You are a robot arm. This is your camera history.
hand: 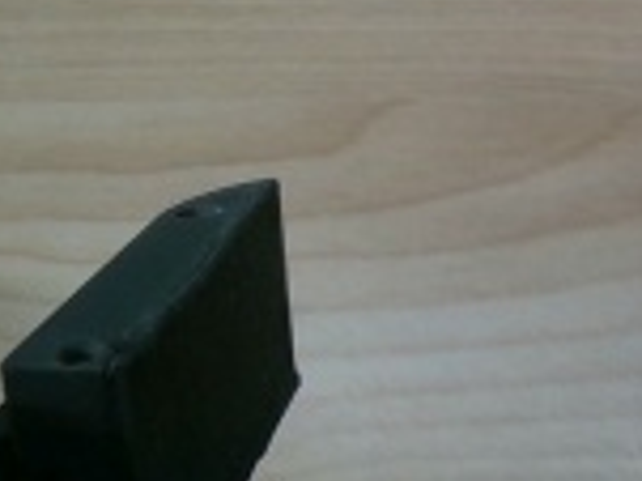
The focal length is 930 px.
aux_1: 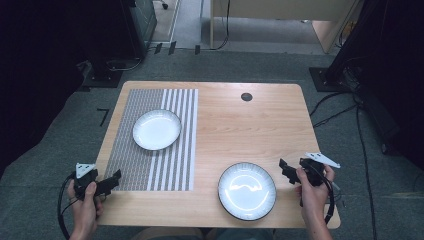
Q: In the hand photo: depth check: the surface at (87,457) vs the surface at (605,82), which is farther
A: The surface at (605,82) is the more distant one.
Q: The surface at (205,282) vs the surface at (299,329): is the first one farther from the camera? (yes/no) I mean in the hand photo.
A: No.
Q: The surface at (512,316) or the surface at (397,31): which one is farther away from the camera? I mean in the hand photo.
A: The surface at (397,31), I'd say.
